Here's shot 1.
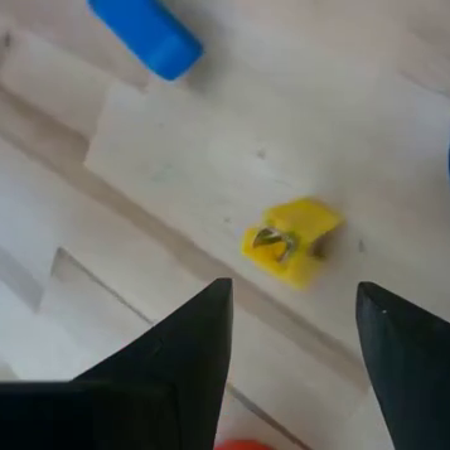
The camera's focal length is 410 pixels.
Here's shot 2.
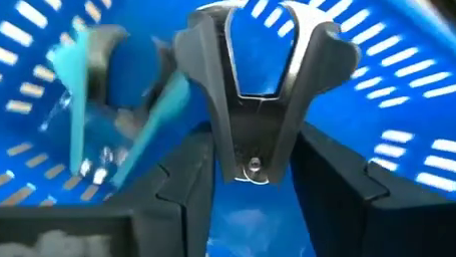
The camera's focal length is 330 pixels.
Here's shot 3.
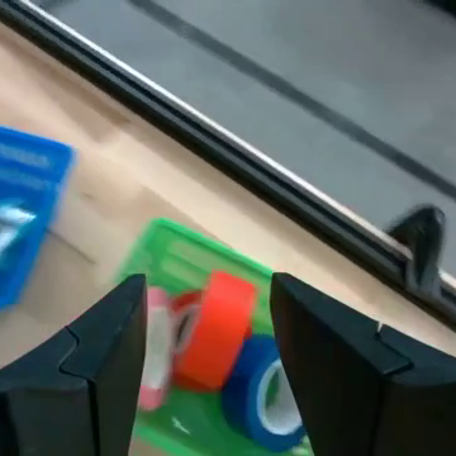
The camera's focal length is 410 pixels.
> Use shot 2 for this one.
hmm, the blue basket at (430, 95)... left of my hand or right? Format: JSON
{"value": "right"}
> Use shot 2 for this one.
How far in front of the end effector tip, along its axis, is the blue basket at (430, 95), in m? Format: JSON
{"value_m": 0.026}
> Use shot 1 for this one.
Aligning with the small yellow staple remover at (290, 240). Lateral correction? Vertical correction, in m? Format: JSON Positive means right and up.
{"right_m": -0.001, "up_m": 0.012}
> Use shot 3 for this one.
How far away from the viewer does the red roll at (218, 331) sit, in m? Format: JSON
{"value_m": 0.206}
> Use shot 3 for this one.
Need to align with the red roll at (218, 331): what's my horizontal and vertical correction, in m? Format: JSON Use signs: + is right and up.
{"right_m": 0.009, "up_m": -0.066}
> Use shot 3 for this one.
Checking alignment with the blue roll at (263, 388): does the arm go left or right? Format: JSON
{"value": "right"}
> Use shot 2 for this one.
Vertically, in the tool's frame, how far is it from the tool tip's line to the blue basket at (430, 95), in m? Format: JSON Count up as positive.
{"up_m": 0.005}
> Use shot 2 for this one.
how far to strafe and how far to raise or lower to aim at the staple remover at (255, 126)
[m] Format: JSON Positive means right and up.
{"right_m": -0.003, "up_m": 0.011}
